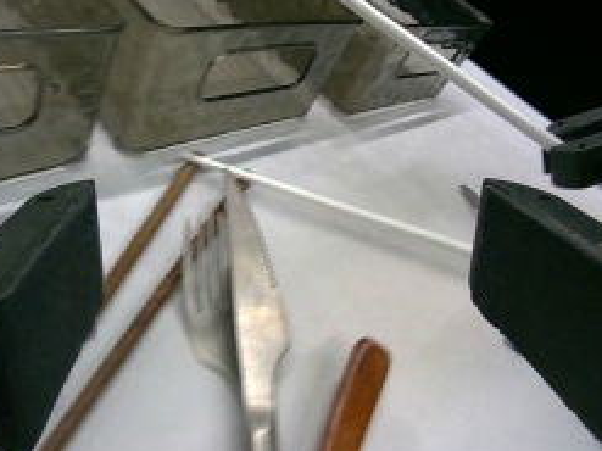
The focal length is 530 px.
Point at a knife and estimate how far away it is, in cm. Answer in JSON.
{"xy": [262, 337], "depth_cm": 20.7}
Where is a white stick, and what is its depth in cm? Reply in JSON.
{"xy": [205, 162], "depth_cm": 28.4}
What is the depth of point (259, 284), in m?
0.223
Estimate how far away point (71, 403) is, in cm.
17.6
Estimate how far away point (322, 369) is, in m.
0.224
